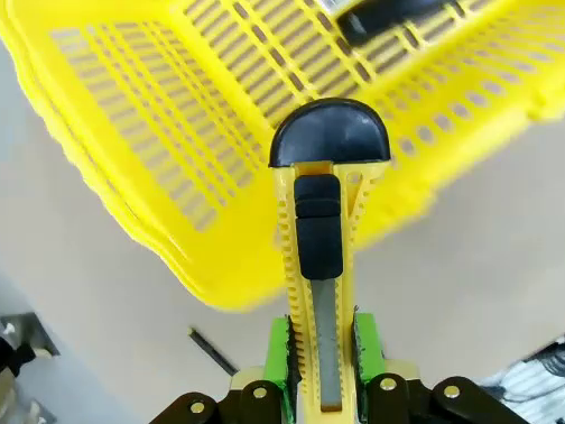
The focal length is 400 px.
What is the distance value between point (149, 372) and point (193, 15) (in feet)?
1.55

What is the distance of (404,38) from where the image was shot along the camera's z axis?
0.33 metres

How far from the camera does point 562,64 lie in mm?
158

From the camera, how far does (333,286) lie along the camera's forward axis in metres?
0.14

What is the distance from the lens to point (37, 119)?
42.0cm

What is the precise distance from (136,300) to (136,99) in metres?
0.31

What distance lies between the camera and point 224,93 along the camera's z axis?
0.36 metres

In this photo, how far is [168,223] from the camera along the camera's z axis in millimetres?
230

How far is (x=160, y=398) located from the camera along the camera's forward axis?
0.56m

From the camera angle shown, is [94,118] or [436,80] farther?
[436,80]

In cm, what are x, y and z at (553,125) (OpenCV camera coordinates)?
(26.6, -9.0, 33.3)

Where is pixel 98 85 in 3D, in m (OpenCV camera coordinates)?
(-0.119, -0.082, 0.234)

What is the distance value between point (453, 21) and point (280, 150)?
28.7 cm

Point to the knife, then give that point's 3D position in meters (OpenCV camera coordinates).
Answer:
(323, 305), at (0.014, 0.033, 0.140)

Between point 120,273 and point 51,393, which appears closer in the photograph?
point 120,273

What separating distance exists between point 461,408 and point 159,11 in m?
0.38

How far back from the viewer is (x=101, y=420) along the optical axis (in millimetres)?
1806

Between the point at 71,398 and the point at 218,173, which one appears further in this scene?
the point at 71,398
